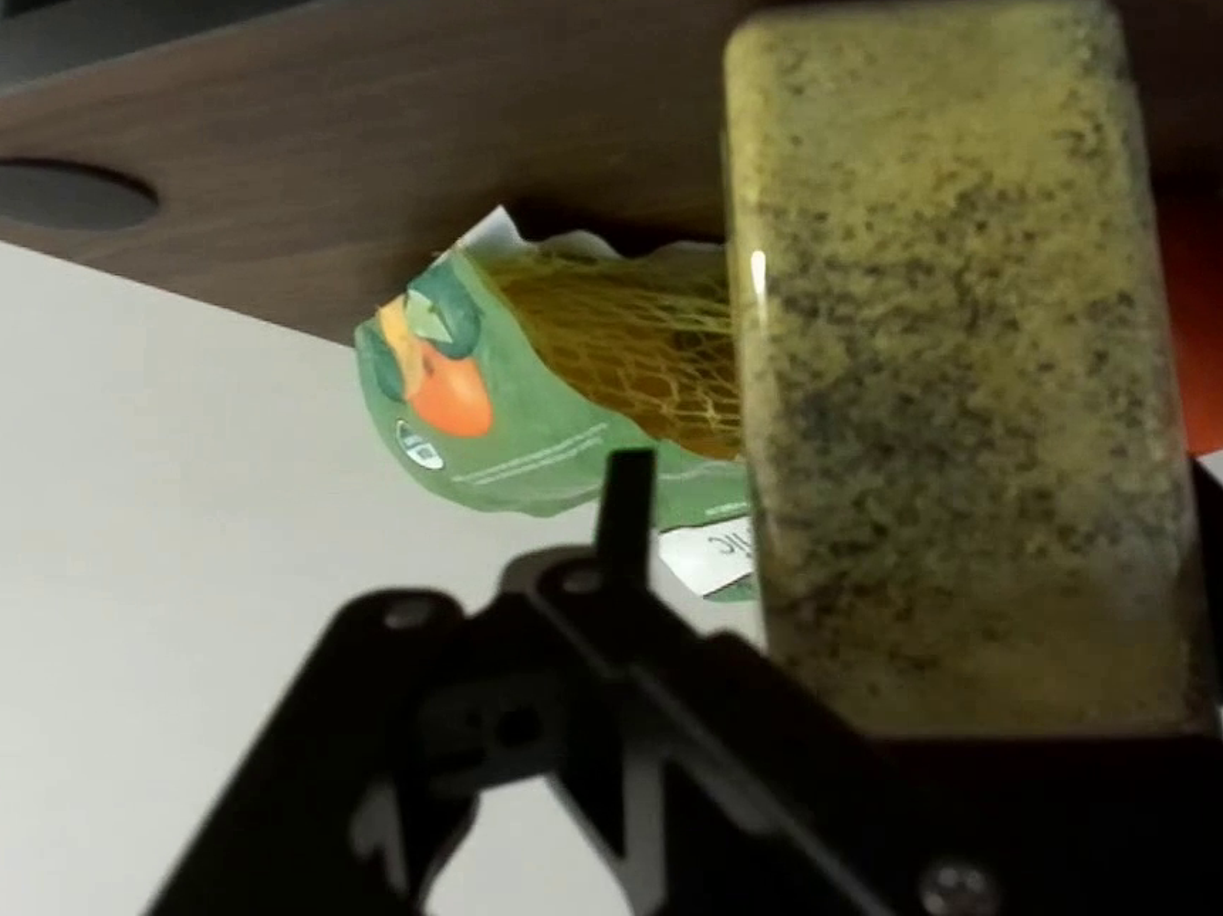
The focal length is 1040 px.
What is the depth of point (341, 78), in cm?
16.4
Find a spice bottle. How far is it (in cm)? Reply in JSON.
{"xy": [960, 361], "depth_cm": 14.0}
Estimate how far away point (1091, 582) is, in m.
0.135
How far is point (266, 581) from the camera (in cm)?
62.6
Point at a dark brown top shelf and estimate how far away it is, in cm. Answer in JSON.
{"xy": [362, 135], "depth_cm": 18.4}
